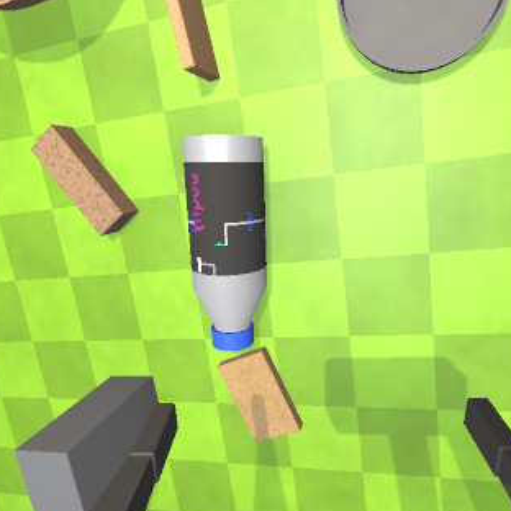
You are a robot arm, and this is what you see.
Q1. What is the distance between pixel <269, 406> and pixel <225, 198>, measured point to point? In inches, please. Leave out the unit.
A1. 6.7

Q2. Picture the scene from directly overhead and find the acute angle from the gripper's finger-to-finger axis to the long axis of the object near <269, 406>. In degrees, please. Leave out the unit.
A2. 65

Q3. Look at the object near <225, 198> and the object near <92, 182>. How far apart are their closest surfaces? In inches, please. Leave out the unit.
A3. 2.3

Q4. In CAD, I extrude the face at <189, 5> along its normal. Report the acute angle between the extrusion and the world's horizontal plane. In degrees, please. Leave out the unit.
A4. 0

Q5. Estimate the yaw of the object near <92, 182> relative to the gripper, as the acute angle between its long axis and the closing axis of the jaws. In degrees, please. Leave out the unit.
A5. 51

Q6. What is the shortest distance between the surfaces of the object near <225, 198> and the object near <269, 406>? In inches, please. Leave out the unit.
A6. 0.6

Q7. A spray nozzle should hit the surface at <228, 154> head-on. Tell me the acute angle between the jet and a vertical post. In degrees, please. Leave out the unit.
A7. 29

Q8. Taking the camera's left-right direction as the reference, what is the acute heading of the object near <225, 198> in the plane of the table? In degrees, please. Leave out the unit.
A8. 88

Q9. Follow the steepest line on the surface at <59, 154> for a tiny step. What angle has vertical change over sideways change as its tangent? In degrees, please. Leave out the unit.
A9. 1

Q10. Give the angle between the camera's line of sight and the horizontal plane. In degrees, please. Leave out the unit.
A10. 67

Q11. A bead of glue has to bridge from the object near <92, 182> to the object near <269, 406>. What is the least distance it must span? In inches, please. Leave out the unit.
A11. 5.3

